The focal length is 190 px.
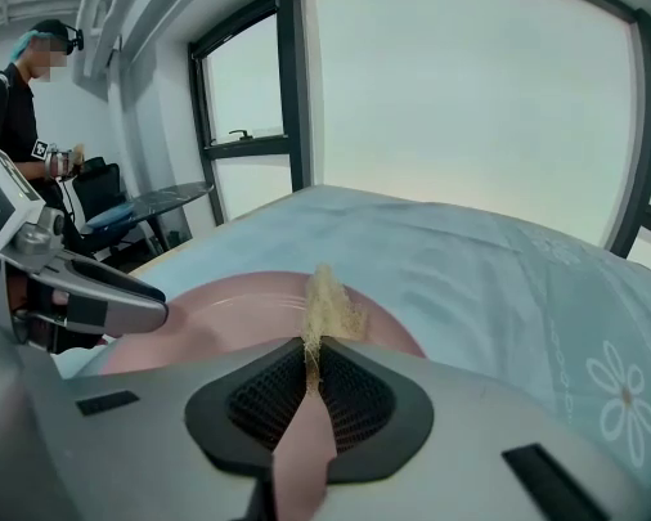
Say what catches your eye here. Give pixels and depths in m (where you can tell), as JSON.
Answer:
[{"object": "sponge", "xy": [327, 302]}, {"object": "pink plate", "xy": [225, 308], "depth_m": 0.187}]

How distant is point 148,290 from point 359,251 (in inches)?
10.76

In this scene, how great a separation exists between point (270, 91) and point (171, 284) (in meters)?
1.12

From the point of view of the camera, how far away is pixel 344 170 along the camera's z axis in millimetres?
908

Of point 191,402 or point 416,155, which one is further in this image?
point 416,155

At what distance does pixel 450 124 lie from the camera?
0.57m

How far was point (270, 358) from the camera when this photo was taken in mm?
85

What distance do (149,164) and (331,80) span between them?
1.70 metres

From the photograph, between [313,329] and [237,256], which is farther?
[237,256]

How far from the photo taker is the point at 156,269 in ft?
0.85

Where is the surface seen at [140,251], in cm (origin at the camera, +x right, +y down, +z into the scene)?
(-200.8, -5.3, 160.7)

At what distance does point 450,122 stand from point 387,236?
654 mm

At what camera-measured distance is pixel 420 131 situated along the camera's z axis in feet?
2.13

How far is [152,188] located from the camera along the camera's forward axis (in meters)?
1.41

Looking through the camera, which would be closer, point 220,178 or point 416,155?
point 416,155

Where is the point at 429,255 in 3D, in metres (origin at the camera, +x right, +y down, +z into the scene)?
(0.162, -0.006, 0.287)

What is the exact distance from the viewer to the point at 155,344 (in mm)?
140

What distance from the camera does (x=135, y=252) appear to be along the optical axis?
157.6cm
